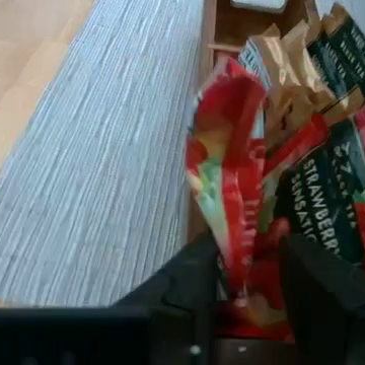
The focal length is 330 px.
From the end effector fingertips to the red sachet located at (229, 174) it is 2 centimeters.
